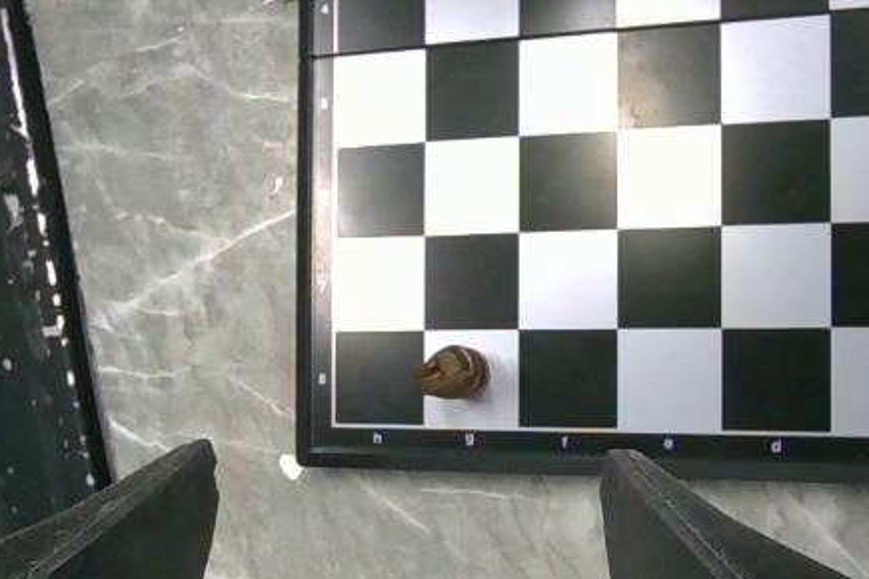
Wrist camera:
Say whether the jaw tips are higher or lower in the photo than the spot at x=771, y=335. lower
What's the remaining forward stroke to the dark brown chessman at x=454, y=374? around 8.0 cm
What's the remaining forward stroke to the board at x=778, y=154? around 13.6 cm
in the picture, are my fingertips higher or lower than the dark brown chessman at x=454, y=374 lower
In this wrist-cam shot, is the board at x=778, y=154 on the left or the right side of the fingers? right
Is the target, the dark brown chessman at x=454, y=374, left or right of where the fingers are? right
